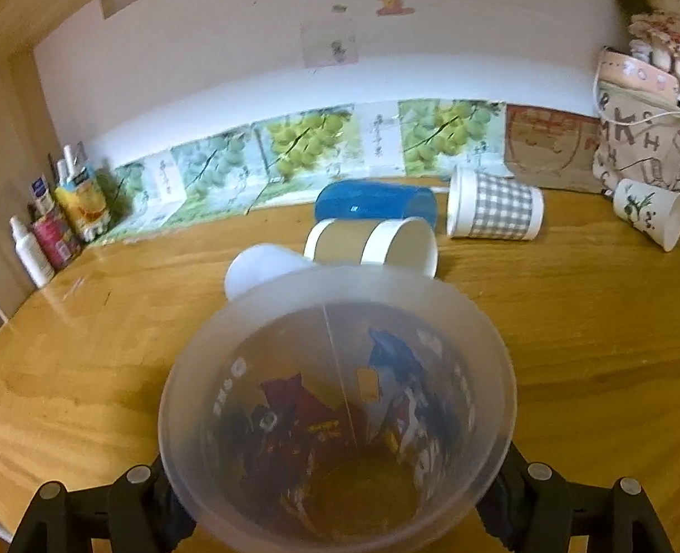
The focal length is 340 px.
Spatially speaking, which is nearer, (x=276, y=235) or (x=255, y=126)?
(x=276, y=235)

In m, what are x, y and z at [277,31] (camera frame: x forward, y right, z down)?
(0.377, -0.084, -0.338)

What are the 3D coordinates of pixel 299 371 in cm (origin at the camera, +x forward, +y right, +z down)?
(11.2, -1.4, 3.2)

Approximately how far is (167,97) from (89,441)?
19.06 inches

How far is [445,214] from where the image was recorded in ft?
1.17

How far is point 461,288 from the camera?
0.26 meters

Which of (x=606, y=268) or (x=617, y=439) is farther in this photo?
(x=606, y=268)

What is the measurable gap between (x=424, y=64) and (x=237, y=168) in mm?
318

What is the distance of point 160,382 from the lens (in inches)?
8.90

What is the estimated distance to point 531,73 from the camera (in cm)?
36.5

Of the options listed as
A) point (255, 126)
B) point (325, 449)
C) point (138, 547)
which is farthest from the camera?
point (255, 126)

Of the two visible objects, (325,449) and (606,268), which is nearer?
(325,449)

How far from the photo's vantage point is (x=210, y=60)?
404mm

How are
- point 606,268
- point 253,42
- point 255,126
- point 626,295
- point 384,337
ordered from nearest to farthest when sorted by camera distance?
point 384,337 < point 626,295 < point 606,268 < point 253,42 < point 255,126

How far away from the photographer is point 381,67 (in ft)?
1.31

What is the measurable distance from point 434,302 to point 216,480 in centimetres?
7.4

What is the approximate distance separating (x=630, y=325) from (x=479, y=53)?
0.38 meters

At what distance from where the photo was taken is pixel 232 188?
1.733 feet

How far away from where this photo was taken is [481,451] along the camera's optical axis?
0.06m

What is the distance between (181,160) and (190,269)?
0.855 ft

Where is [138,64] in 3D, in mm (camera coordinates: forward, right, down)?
(400, -315, -346)

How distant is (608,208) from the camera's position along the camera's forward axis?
1.114 ft

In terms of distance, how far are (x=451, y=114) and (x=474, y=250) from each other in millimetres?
241
